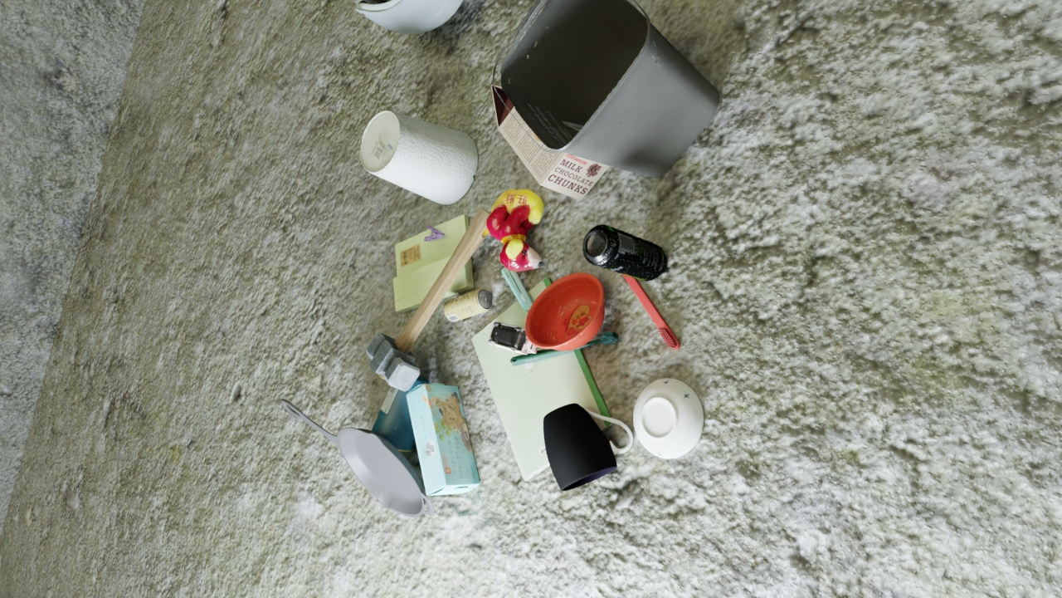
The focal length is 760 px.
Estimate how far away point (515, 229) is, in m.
1.155
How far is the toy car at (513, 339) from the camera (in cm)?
115.8
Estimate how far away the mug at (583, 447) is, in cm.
103.2
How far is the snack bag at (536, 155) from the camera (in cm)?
115.3
